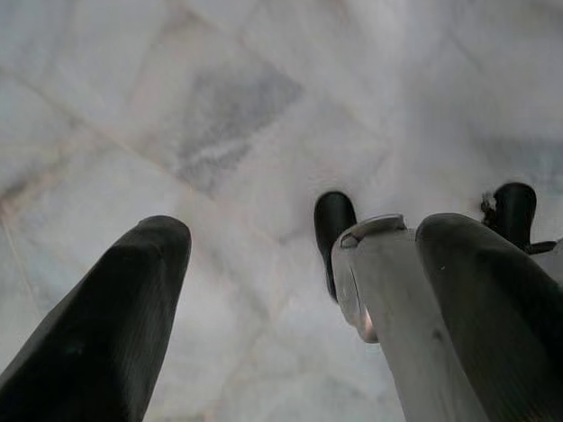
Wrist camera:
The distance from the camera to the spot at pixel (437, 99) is 59.8 centimeters.
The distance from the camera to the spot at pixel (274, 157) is 62.0 centimeters.
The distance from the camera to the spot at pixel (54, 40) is 61.9 centimeters.
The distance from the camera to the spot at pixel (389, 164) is 61.2 centimeters.
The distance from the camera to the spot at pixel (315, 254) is 63.2 centimeters.
